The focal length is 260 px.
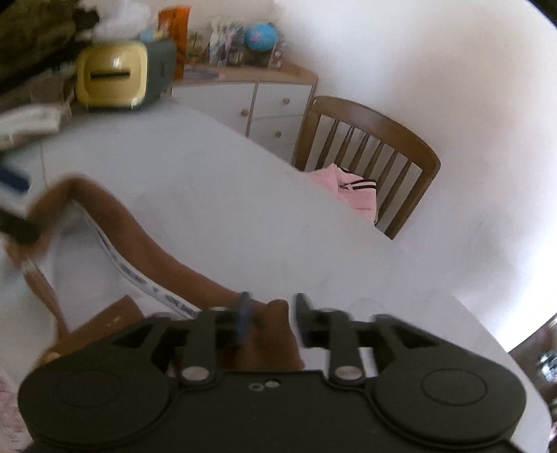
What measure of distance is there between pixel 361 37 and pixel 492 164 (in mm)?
620

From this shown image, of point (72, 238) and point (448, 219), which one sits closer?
point (72, 238)

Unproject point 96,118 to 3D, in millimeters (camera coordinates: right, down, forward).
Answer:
(-324, -225, 374)

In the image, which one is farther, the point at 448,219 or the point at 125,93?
the point at 448,219

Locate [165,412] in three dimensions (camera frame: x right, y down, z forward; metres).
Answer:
(-0.022, 0.036, 0.043)

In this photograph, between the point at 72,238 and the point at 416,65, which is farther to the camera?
the point at 416,65

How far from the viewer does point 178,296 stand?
0.154m

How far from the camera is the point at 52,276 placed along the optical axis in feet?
0.519

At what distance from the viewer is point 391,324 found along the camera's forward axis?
0.082 meters

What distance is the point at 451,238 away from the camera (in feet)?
2.552

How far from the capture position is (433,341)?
0.068 meters

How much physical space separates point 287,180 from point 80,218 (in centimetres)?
23.9

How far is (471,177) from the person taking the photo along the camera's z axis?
65.2 cm

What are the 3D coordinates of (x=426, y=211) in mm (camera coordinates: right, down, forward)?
(550, -100, 817)

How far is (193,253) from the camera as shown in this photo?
0.214 meters

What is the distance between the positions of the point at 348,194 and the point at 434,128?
0.403 m

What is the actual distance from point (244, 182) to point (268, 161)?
6.6 cm

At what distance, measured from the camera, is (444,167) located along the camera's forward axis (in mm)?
711

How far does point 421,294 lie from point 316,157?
0.744 metres

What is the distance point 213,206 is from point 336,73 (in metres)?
0.884

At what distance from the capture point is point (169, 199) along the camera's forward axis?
25.4 centimetres

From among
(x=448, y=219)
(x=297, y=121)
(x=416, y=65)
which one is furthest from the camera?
(x=297, y=121)

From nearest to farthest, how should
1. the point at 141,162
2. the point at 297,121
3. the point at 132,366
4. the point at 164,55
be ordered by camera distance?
the point at 132,366
the point at 141,162
the point at 164,55
the point at 297,121
